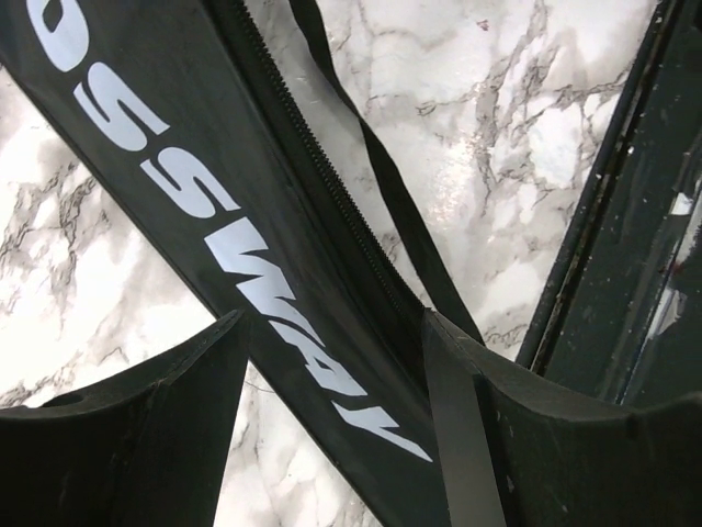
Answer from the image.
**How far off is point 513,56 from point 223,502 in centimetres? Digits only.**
35.6

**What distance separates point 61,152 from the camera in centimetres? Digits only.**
26.3

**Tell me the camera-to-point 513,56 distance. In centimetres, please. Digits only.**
28.8

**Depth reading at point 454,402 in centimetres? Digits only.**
10.7

